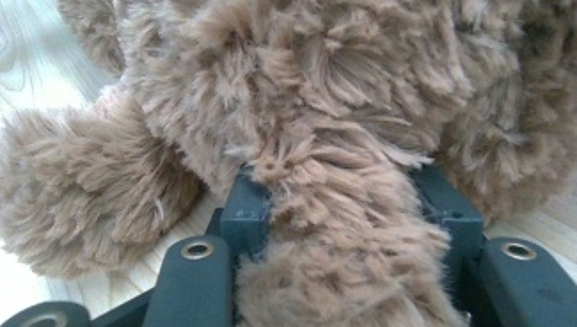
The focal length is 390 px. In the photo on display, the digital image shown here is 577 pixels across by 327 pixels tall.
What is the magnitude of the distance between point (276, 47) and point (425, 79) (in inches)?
1.19

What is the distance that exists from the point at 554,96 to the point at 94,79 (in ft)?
0.803

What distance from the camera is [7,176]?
0.398 feet

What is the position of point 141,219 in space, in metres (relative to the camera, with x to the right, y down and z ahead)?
(-0.053, 0.020, 0.140)

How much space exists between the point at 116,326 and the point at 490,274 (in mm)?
65

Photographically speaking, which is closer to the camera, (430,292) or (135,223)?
(430,292)

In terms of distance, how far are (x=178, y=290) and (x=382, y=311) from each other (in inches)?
1.31

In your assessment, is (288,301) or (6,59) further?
(6,59)

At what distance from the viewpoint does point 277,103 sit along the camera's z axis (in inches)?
3.12

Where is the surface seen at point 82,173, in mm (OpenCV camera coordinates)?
(-65, 3, 123)

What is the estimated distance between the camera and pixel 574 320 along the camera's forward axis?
2.06 inches

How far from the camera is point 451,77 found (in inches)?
3.01

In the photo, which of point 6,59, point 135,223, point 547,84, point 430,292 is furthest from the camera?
point 6,59

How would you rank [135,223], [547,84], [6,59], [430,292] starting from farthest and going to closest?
[6,59]
[135,223]
[547,84]
[430,292]

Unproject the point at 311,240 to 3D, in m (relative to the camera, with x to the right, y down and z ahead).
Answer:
(0.004, 0.014, 0.072)

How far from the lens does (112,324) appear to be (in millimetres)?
66

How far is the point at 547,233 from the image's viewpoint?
102 millimetres

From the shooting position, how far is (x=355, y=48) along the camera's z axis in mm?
75

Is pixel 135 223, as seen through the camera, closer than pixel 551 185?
No

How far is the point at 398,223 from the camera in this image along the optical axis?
0.072 m

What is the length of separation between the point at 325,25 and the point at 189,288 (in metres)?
0.053

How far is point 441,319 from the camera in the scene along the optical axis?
6.4cm
